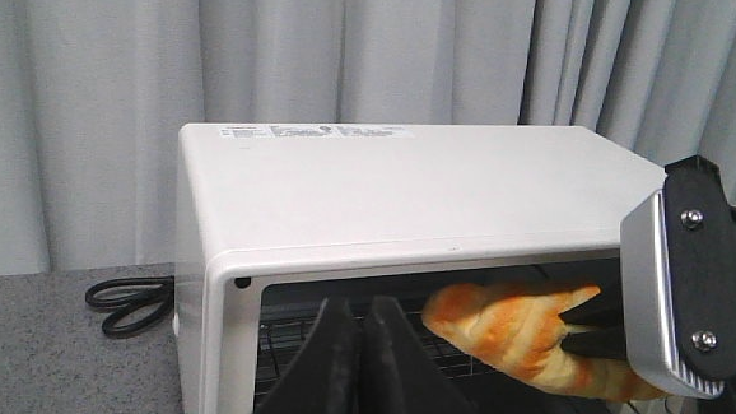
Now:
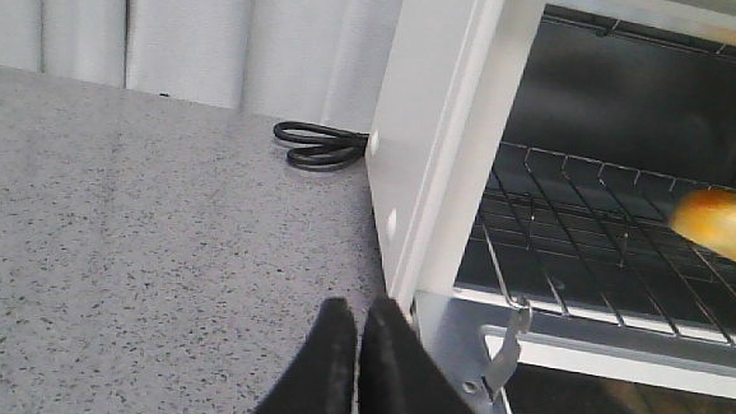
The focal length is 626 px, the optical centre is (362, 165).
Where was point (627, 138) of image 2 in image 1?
hidden
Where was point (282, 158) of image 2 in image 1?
[97, 330]
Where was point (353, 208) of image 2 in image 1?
[172, 375]
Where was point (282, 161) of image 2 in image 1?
[98, 334]
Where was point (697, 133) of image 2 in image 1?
hidden
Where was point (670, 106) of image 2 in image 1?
hidden
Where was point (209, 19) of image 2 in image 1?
out of view
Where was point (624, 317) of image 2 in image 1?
out of view
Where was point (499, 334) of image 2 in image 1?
out of view
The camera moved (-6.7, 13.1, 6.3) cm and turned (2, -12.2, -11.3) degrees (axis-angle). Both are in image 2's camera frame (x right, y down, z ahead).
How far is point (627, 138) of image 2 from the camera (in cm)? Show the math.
Same point in image 1: hidden, so can't triangulate
Depth by eye ≈ 50.1 cm
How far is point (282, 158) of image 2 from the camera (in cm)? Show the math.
Same point in image 1: (97, 330)
Lens distortion: small
Corrected for the turn = (97, 330) rotated by (-2, 12.2, 11.3) degrees = (214, 302)
Shift in y = 302 − 158 = 144 px
Pixels from centre = 302 − 165 = 137 px
Depth = (focal length × move down − pixels from centre × move ahead) ÷ shift = (626 × 13.1 − 137 × 6.3) ÷ 144 = (8200.6 − 863.1) ÷ 144 = 7337.5 ÷ 144 = 51.0 cm
